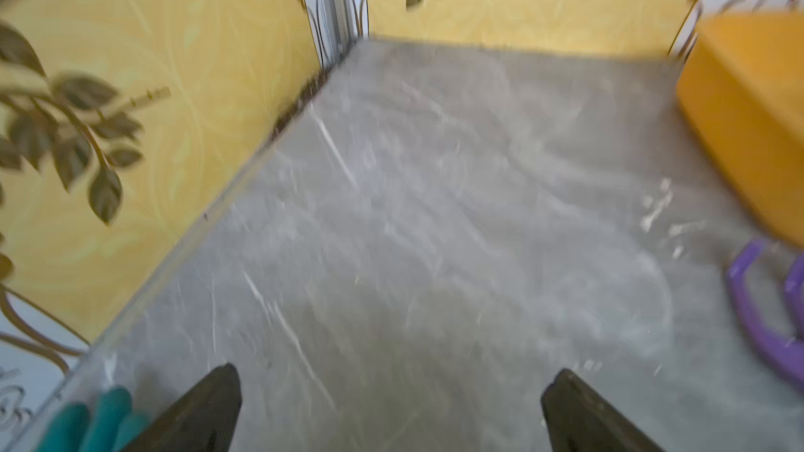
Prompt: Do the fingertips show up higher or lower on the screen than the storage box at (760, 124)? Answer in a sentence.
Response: In the camera image, the fingertips appear lower than the storage box at (760, 124).

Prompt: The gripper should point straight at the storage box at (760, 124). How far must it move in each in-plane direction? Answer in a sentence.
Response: Shift it 11 inches right and 1 inch up.

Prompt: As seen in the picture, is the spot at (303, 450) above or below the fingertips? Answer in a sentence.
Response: In the picture, the spot at (303, 450) is below the fingertips.

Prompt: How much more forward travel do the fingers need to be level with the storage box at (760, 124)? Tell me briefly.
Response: 7 inches along the approach axis.

